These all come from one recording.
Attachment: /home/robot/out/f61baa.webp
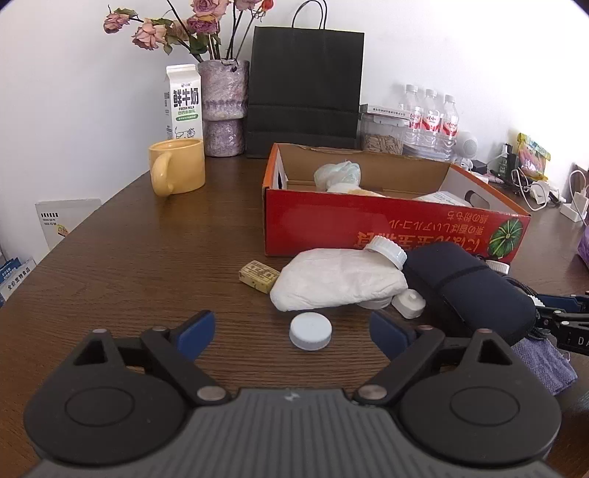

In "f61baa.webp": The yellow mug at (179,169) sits 39.4 cm from the camera.
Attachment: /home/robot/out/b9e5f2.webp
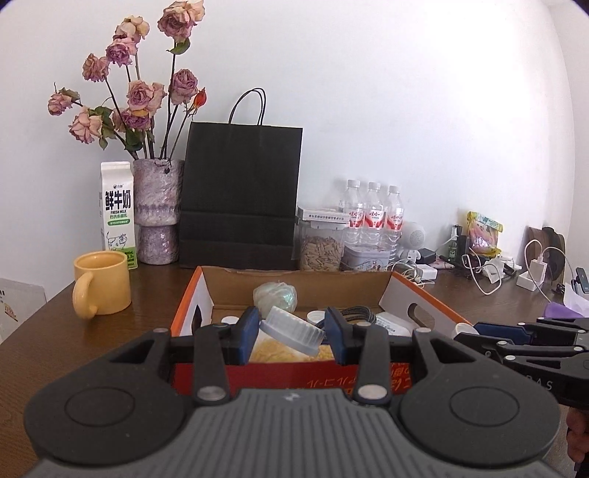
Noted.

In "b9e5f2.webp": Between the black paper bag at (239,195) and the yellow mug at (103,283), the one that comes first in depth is the yellow mug.
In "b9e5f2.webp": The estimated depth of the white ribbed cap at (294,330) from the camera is 13.8 cm.
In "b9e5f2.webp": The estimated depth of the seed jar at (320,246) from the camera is 63.0 cm.
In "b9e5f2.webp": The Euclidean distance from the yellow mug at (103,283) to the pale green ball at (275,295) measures 25.9 cm.
